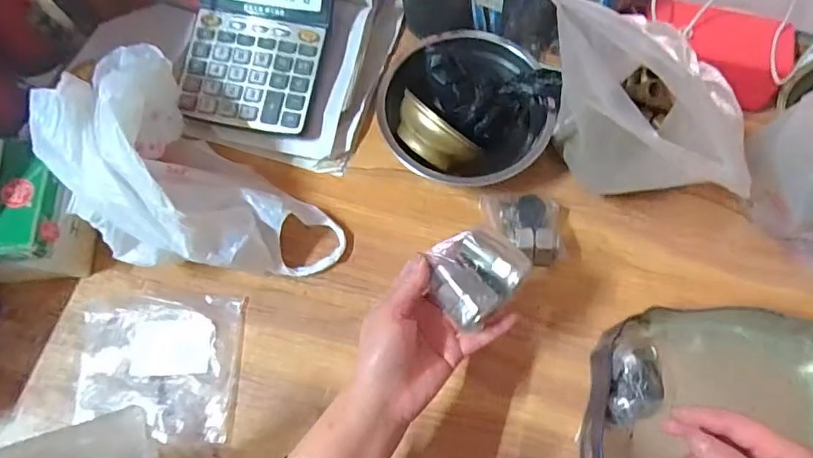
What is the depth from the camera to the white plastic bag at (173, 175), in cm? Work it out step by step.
Edges: (98, 62), (315, 274)
Physical size across the line of sight ≈ 27.0 cm
Apparent size = sqrt((315 - 98)^2 + (274 - 62)^2) = 303 px
Focal length ≈ 500 px
Depth = focal length * physical size / apparent size = 500 * 27.0 / 303 = 44.6 cm
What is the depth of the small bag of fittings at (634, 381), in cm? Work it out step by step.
Edges: (639, 345), (630, 425)
Physical size across the line of sight ≈ 7.0 cm
Apparent size = sqrt((639 - 630)^2 + (425 - 345)^2) = 81 px
Depth = focal length * physical size / apparent size = 500 * 7.0 / 81 = 43.2 cm
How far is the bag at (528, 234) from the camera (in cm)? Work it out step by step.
Edges: (481, 196), (554, 262)
Physical size across the line of sight ≈ 9.7 cm
Apparent size = sqrt((554 - 481)^2 + (262 - 196)^2) = 98 px
Depth = focal length * physical size / apparent size = 500 * 9.7 / 98 = 49.5 cm
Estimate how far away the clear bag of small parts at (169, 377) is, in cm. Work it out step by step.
Edges: (77, 371), (239, 371)
Physical size across the line of sight ≈ 15.0 cm
Apparent size = 239 - 77 = 162 px
Depth = focal length * physical size / apparent size = 500 * 15.0 / 162 = 46.3 cm
